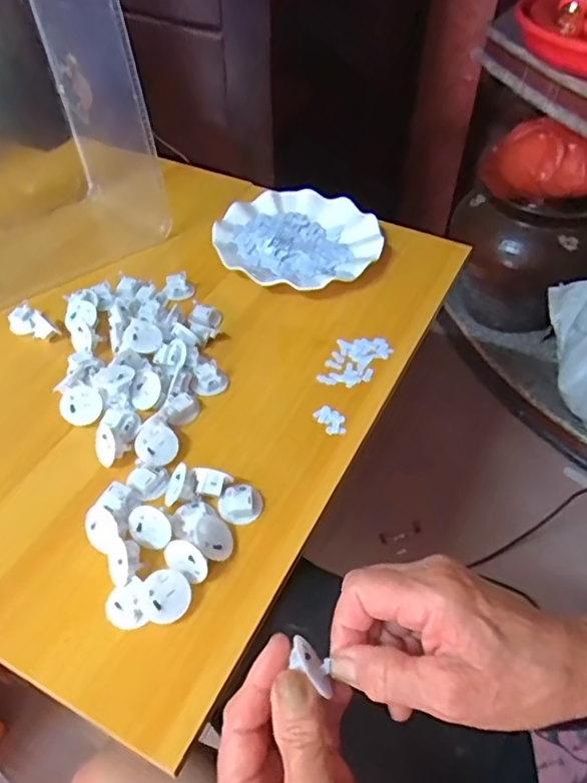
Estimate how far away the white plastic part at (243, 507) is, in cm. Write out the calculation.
Edges: (217, 504), (263, 504)
Physical size ≈ 3.5 cm
Size in the image = 263 - 217 = 46 px
Focal length ≈ 610 px
Distance from the camera = focal length * physical size / size in the image = 610 * 3.5 / 46 = 46.4 cm
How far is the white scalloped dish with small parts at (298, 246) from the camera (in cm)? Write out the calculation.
Edges: (212, 246), (384, 237)
Physical size ≈ 19.6 cm
Size in the image = sqrt((384 - 212)^2 + (246 - 237)^2) = 172 px
Distance from the camera = focal length * physical size / size in the image = 610 * 19.6 / 172 = 69.5 cm
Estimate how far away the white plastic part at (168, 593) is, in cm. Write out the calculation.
Edges: (167, 569), (167, 624)
Physical size ≈ 3.6 cm
Size in the image = 624 - 569 = 55 px
Distance from the camera = focal length * physical size / size in the image = 610 * 3.6 / 55 = 39.9 cm
